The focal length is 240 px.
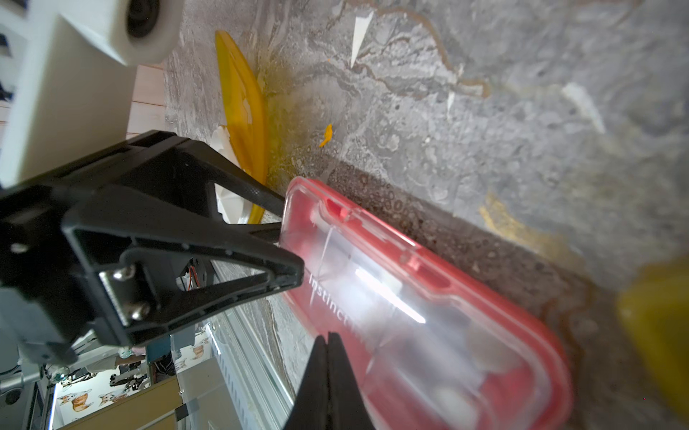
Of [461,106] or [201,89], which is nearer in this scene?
[461,106]

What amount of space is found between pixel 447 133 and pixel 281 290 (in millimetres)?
88

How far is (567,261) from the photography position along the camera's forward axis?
62 millimetres

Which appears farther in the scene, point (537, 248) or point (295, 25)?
point (295, 25)

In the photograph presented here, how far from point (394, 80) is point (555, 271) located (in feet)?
0.258

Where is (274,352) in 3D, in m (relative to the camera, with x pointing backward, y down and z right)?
(-0.200, 0.109, -0.047)

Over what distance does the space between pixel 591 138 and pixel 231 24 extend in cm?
24.9

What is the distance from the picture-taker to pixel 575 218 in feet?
0.197

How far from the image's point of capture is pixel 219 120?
0.253 meters

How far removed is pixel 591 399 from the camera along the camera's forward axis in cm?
6.1

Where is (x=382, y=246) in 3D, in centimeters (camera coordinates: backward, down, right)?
(-9.0, 1.2, 1.9)

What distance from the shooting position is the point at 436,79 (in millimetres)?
83

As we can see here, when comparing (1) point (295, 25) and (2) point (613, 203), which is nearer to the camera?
(2) point (613, 203)

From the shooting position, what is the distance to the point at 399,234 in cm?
9.0

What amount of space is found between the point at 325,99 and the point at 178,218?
0.284 ft

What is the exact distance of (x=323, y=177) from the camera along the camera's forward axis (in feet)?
0.435

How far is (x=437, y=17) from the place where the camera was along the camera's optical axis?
8.1cm
